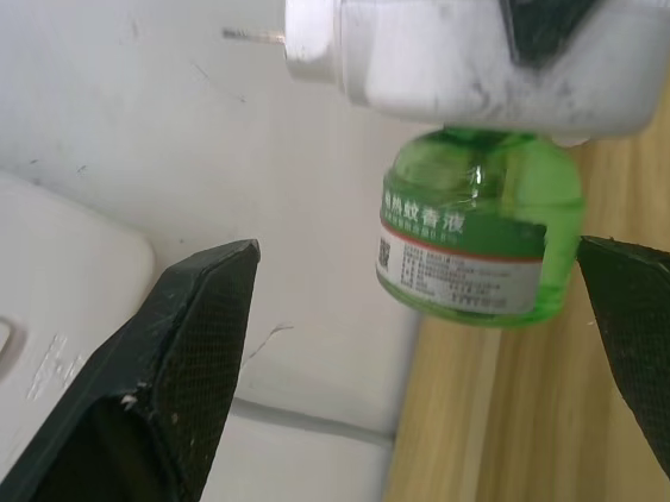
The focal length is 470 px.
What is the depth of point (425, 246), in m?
0.088
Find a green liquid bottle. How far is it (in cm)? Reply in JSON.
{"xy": [475, 228], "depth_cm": 8.6}
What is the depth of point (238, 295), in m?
0.085
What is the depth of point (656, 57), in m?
0.064
